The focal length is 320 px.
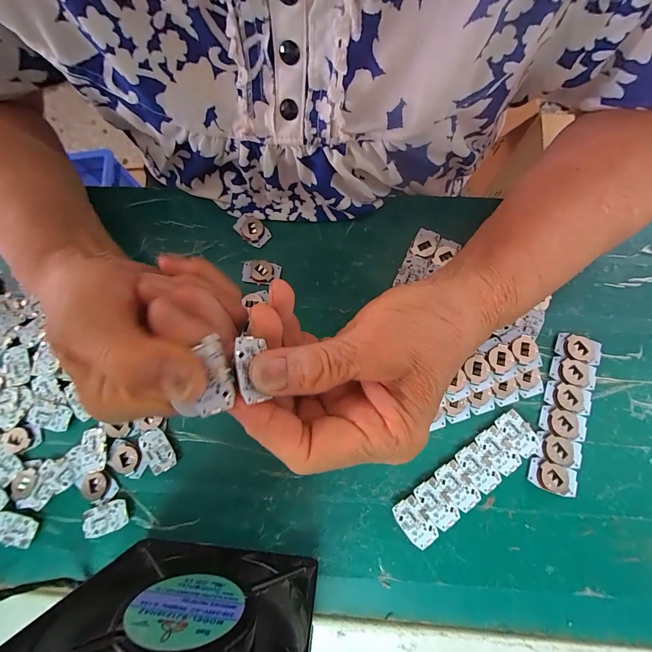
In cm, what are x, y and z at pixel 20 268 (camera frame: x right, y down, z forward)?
(-16.7, -3.2, 17.8)

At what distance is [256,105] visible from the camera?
206 mm

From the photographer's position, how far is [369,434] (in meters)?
0.14

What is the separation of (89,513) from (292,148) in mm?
282

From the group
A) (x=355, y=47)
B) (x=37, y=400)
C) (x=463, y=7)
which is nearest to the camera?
(x=463, y=7)

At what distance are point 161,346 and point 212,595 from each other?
0.432ft

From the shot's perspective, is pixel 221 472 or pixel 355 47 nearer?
pixel 355 47

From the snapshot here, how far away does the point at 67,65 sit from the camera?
0.19m

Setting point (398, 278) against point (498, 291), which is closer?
point (498, 291)

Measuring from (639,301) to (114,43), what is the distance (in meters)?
0.38

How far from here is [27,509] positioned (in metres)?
0.22

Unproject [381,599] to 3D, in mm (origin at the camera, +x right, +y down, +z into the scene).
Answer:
(35, 173, 205)

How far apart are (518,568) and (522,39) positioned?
0.996ft

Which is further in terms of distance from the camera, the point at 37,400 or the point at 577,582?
the point at 37,400

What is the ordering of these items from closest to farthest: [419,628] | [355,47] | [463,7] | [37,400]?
[463,7] < [355,47] < [419,628] < [37,400]

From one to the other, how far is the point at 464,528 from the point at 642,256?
0.24 meters

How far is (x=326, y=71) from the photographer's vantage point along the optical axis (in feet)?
0.63

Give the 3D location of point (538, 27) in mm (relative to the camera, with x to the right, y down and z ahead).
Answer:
(105, -148, 160)

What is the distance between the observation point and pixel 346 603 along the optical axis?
207mm

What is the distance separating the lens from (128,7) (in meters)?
0.17

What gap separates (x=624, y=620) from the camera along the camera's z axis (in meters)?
0.20

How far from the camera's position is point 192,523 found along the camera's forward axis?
0.715 feet

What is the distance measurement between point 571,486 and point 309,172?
0.907 feet
